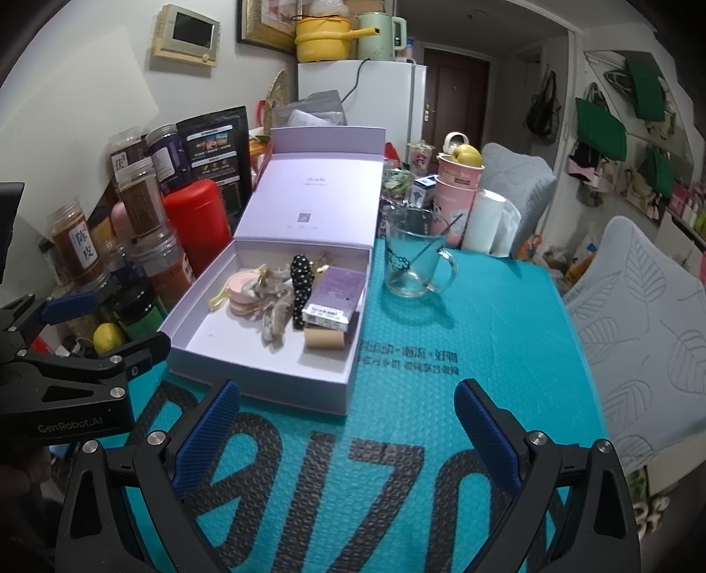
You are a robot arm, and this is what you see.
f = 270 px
> What is the distance between the camera and point <313, 505>? Use centimeters.
18.2 centimetres
> How far into the scene is point <421, 82>, counting from the camera? Use centimeters.
75.4 centimetres
> Give me the range from the camera to point <336, 391>. Use centimeters.
22.5 centimetres
> Camera distance of point <432, 120>? Use centimeters.
294.6 centimetres
> Between point <122, 309> and point <290, 232>, which is nearer the lens?
point <122, 309>
> Straight-line distance, point <313, 505> to point <286, 321>? Use centimeters.
22.1 centimetres
